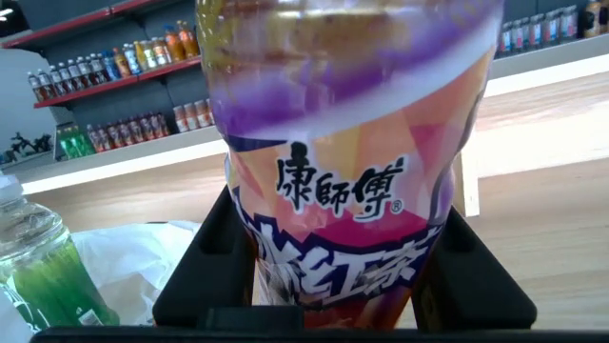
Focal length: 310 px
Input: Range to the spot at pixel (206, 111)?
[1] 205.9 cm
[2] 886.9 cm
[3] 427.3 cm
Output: [1] 205.9 cm
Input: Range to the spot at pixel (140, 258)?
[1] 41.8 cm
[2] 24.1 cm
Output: [1] 41.8 cm
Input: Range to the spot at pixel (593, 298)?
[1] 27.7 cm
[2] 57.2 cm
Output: [1] 27.7 cm
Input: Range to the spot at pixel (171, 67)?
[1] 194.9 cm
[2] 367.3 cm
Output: [1] 194.9 cm
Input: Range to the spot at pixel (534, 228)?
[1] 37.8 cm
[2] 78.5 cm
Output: [1] 37.8 cm
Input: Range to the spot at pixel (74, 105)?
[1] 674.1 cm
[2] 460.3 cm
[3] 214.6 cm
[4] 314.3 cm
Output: [3] 214.6 cm
